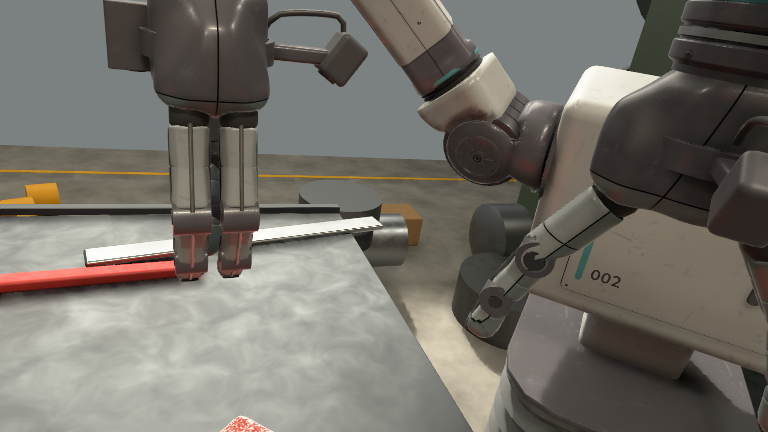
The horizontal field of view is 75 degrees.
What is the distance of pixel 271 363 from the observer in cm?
65.2

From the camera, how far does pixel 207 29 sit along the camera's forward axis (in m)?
0.22

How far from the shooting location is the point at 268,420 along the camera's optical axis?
1.862 ft

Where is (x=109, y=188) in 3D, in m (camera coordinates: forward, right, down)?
(3.062, -1.671, -0.167)

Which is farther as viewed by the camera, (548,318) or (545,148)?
(548,318)

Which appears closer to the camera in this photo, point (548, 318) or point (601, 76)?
point (601, 76)

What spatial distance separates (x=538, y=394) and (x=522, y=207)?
2.10 metres

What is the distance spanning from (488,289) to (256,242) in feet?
2.33

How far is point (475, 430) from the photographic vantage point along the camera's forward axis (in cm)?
172.2

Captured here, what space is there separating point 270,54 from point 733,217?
210mm

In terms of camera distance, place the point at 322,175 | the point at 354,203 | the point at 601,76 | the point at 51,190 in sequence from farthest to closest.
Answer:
the point at 322,175
the point at 51,190
the point at 354,203
the point at 601,76

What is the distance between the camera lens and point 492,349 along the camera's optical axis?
215.1 cm

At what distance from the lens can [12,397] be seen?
54.6 centimetres

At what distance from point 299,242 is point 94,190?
2.58 m

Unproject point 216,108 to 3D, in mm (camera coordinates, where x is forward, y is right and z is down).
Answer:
(232, -77, -50)

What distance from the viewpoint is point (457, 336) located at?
219.9cm

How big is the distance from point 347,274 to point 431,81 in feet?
1.32

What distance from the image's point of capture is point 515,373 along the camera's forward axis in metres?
0.67

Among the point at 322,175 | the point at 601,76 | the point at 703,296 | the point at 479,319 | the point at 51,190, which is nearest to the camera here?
the point at 479,319

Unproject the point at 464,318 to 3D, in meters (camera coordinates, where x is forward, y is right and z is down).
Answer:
(2.255, 0.361, 0.459)

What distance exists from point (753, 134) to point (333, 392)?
0.54 m

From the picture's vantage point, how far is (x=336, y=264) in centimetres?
91.1

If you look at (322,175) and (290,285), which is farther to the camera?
(322,175)
